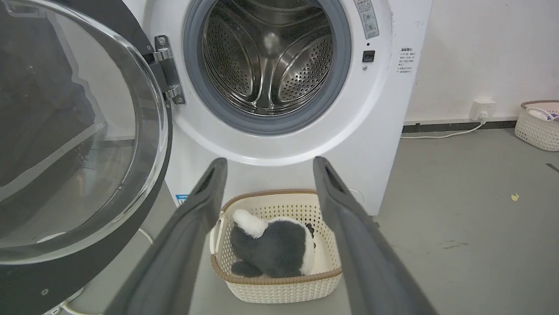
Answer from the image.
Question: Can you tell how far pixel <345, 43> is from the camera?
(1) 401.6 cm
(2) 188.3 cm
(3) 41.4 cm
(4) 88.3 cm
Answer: 3

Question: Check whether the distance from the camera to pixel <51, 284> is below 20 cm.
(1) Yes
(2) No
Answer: 2

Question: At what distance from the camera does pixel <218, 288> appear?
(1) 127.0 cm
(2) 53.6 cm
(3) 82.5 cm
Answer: 2

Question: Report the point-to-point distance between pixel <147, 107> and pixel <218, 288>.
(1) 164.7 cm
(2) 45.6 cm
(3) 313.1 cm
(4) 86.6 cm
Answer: 2

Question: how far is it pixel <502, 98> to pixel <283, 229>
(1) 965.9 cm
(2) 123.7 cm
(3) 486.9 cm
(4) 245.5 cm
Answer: 2

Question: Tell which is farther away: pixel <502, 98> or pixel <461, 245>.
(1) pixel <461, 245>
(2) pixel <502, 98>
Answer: 2

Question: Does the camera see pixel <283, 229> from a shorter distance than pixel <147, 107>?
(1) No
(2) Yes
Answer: 1

